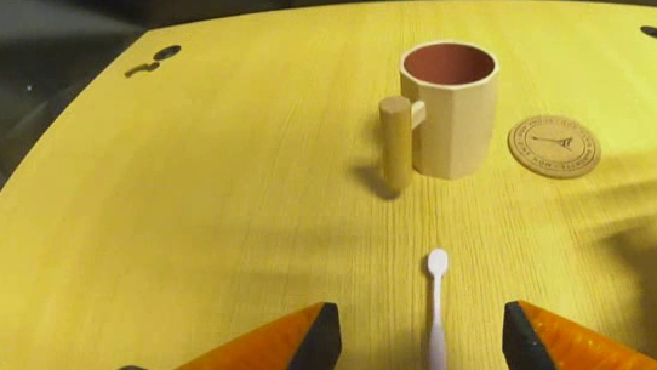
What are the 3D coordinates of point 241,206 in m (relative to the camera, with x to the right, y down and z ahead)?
(-0.074, 0.022, 0.325)

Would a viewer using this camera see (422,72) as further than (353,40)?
No

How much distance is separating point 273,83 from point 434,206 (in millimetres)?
270

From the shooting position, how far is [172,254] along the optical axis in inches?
11.86

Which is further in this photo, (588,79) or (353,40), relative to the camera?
(353,40)

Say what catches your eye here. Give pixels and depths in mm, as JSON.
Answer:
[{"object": "flat-lying toothbrush", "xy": [439, 359], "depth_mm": 204}]

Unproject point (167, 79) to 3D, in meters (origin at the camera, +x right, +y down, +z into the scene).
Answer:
(-0.239, -0.159, 0.508)

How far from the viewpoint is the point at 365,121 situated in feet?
1.224

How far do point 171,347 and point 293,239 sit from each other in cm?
13.7

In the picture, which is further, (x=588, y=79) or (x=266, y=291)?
(x=588, y=79)

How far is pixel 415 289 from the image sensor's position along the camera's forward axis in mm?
245

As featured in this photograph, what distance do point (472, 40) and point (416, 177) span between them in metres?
0.276

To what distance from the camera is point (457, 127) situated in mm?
267

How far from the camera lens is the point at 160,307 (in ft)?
0.881

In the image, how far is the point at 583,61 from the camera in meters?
0.388

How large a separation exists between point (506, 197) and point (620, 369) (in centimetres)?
21.9

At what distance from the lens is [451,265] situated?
0.251 metres

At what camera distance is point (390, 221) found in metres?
0.288
